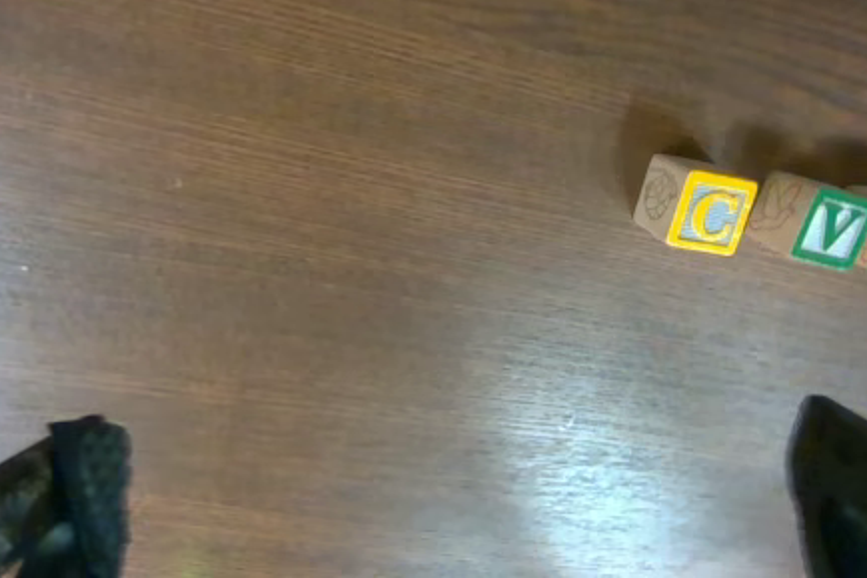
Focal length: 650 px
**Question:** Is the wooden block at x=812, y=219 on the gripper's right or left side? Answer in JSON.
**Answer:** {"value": "right"}

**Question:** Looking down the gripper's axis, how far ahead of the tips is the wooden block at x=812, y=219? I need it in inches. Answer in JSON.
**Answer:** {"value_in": 6.0}

